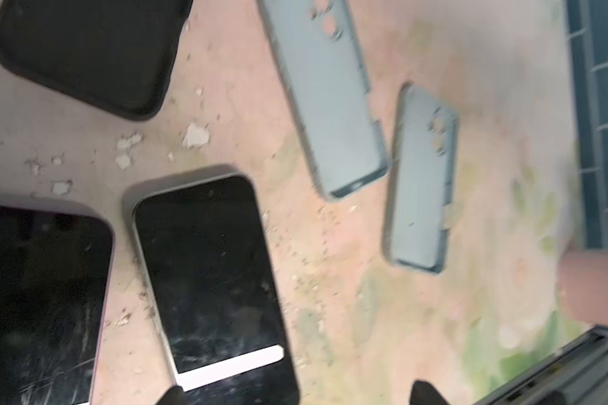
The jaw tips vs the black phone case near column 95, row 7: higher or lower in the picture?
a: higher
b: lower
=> b
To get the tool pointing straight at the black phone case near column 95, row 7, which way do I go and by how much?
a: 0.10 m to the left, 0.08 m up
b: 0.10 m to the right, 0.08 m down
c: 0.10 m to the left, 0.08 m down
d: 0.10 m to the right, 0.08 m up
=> a
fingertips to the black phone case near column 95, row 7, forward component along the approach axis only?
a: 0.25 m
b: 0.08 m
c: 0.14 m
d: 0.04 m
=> c
